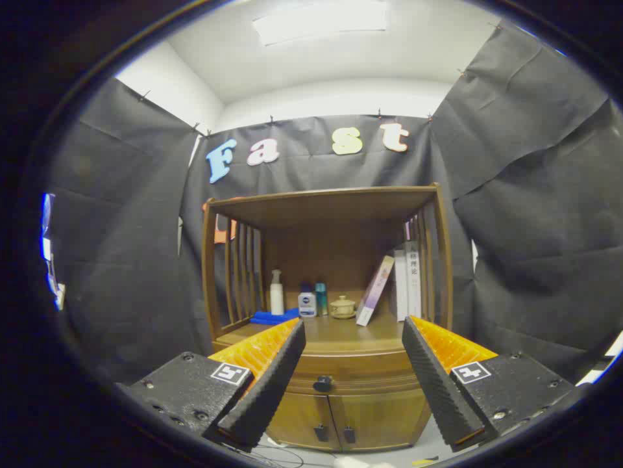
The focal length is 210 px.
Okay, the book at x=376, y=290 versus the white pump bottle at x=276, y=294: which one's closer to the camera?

book

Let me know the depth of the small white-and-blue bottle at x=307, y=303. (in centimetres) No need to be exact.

72

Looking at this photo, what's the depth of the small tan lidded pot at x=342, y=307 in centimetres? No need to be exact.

66

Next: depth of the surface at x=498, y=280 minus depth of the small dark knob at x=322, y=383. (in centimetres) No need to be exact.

33

